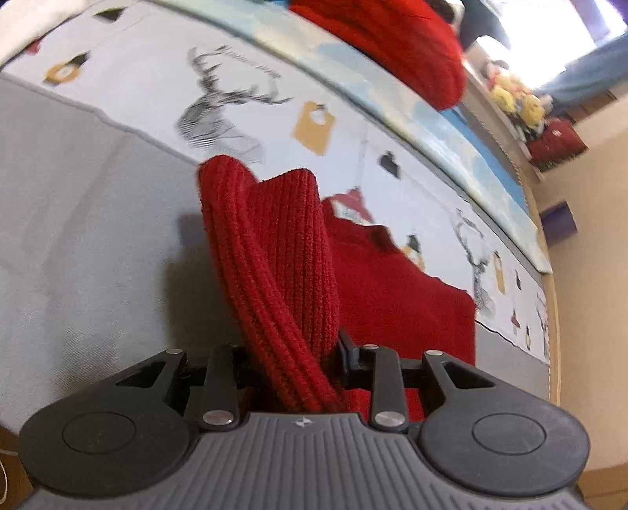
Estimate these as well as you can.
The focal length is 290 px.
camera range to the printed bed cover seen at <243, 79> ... 0.39 metres
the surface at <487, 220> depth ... 0.71 metres
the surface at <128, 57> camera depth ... 0.28 metres
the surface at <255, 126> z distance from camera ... 0.37 metres
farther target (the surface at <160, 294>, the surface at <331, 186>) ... the surface at <331, 186>
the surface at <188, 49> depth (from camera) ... 0.35 metres
